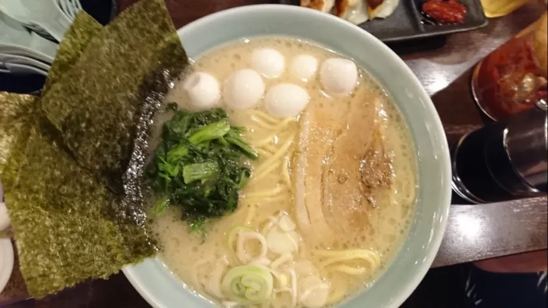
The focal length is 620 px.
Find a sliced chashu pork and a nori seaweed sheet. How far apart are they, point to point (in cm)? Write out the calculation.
Sliced chashu pork: pixel (337, 170), depth: about 39.5 cm
Nori seaweed sheet: pixel (66, 221), depth: about 34.8 cm
Offset in the image plane: about 15.9 cm
Depth offset = 39.5 - 34.8 = 4.7 cm
Distance = sqrt(offset in the image plane^2 + depth offset^2) = sqrt(15.9^2 + 4.7^2) = 16.6 cm
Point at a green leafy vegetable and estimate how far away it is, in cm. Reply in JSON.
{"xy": [199, 165], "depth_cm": 37.8}
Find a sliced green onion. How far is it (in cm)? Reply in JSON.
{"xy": [248, 284], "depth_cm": 36.4}
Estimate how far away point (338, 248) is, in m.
0.39
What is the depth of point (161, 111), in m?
0.39
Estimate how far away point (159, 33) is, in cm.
36.5
